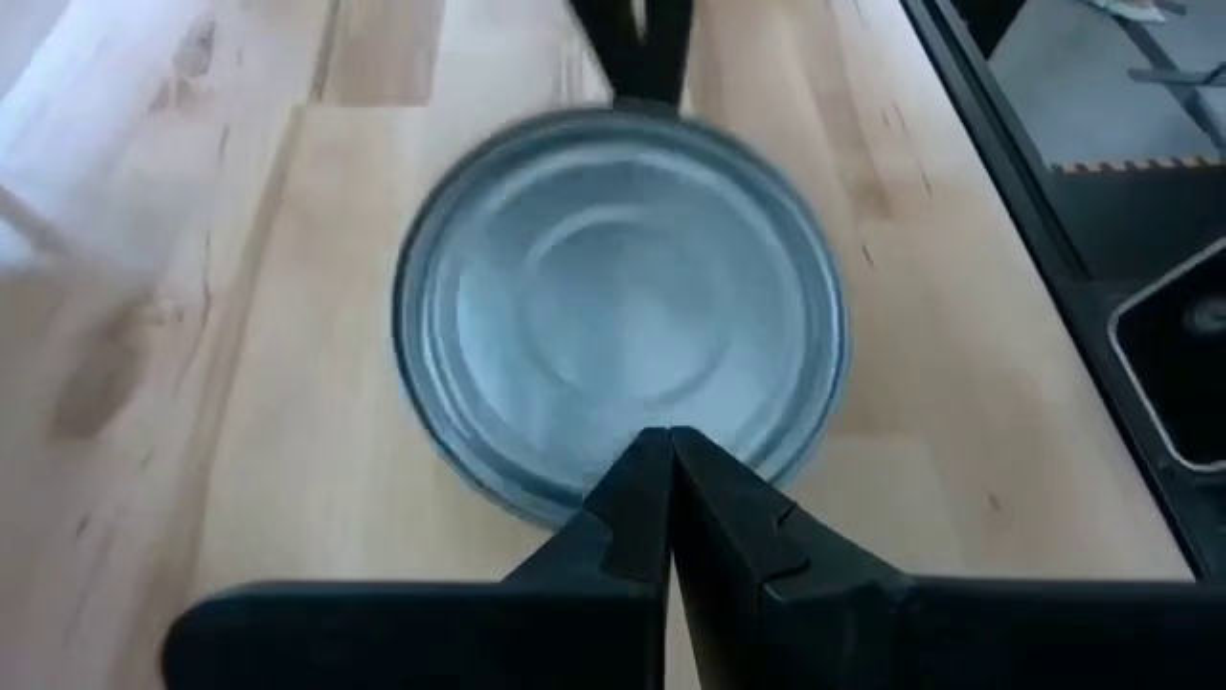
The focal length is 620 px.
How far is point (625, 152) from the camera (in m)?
0.118
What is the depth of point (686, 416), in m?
0.115
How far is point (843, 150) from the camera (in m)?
0.200
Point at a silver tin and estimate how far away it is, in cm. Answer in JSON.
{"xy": [619, 299], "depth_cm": 12.0}
